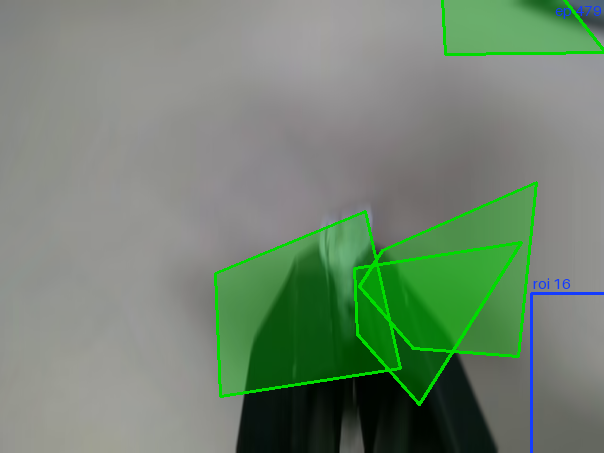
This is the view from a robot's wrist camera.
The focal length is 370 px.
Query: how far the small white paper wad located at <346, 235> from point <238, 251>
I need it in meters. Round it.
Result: 0.04 metres
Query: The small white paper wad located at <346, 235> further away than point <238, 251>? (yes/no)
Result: No
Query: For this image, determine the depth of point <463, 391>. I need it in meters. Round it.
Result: 0.06 metres
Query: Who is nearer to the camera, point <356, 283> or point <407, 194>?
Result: Point <356, 283>
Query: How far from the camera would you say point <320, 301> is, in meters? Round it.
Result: 0.07 metres
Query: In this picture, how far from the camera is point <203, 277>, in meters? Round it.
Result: 0.11 metres
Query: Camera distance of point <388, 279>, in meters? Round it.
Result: 0.07 metres
